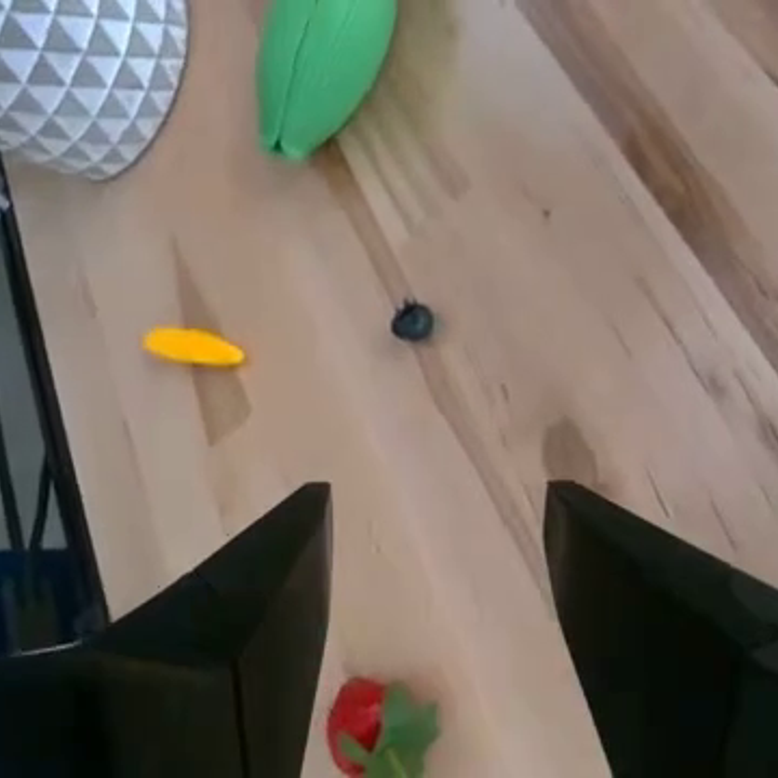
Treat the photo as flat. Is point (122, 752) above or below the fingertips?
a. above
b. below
b
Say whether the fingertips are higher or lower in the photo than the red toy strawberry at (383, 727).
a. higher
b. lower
a
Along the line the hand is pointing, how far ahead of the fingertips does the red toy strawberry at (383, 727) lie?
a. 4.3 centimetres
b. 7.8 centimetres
b
